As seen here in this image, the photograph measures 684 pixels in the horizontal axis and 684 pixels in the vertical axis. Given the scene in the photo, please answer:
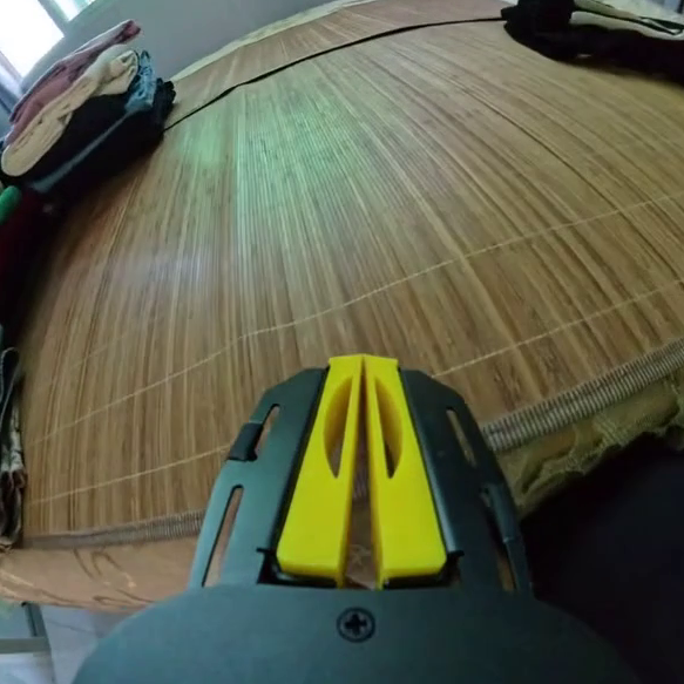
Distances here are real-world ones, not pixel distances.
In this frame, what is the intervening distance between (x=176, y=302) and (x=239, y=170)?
0.630ft

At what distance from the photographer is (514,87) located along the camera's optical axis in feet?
0.974

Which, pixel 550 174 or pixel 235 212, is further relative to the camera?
pixel 235 212

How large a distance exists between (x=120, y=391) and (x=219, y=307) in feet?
0.400

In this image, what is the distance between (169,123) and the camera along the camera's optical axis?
62.2cm

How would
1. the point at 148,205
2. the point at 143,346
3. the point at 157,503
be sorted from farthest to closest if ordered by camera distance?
the point at 148,205
the point at 143,346
the point at 157,503

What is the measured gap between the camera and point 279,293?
238 mm

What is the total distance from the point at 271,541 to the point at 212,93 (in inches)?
35.32

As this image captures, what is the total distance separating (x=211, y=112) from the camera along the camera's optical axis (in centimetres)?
54.6

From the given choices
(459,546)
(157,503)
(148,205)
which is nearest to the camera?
(459,546)

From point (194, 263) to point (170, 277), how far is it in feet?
0.100

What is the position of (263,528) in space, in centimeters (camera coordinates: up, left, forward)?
(-4.0, 1.8, 6.4)

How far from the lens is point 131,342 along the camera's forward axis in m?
0.281

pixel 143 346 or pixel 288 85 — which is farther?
pixel 288 85

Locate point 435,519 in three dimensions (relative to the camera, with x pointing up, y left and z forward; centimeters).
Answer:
(-4.0, -2.1, 6.6)

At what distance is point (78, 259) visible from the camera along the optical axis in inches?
17.41

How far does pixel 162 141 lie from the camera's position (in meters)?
0.566

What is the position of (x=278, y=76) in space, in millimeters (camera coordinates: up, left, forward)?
(525, 129, 533)

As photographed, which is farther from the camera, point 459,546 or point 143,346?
point 143,346

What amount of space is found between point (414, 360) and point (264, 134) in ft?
1.297

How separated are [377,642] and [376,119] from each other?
422 mm

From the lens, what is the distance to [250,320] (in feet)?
0.774

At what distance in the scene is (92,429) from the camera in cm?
24.9
